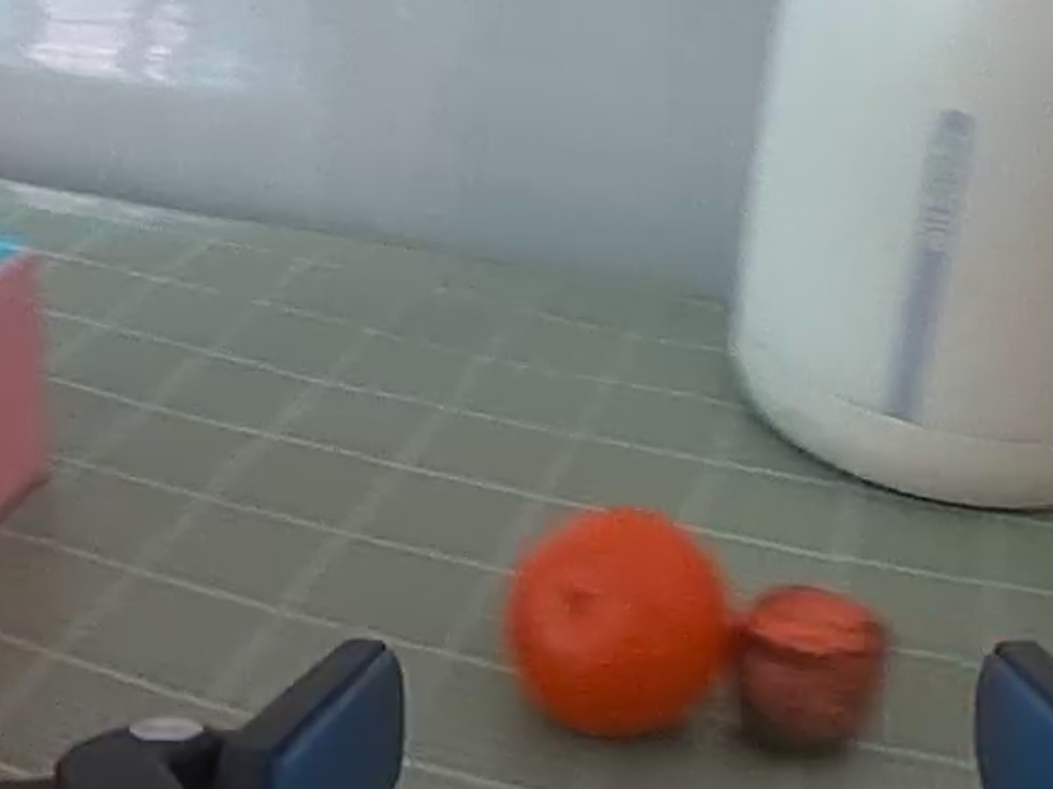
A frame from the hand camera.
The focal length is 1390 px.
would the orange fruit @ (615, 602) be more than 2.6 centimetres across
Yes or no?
yes
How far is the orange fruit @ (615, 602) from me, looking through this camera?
The camera is 23.6 centimetres from the orange fruit @ (615, 602).
